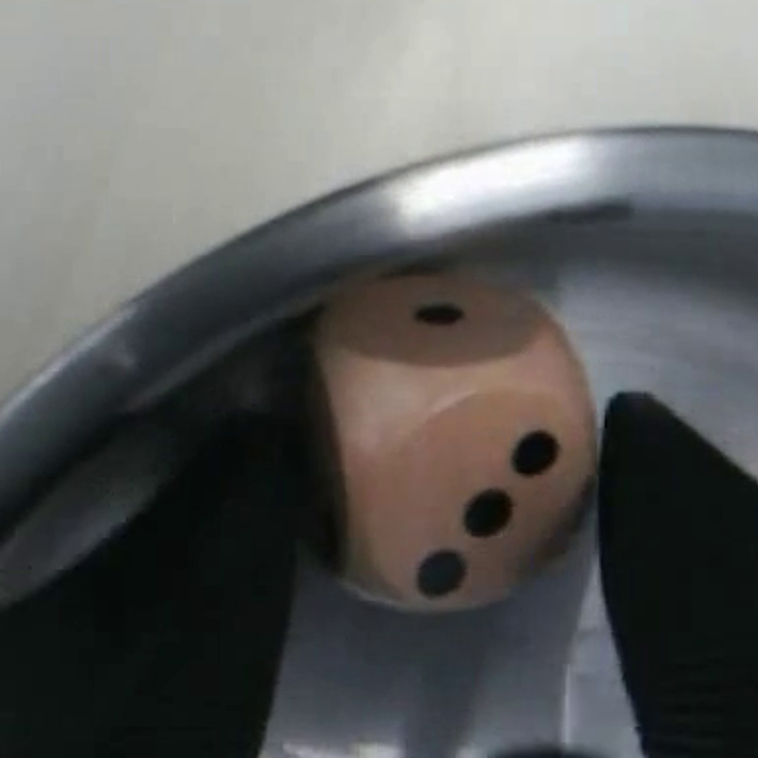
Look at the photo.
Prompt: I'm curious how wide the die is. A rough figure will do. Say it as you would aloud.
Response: three centimetres

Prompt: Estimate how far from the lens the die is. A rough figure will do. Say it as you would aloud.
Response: ten centimetres

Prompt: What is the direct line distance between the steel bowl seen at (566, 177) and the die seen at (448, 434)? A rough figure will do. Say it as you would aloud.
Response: three centimetres

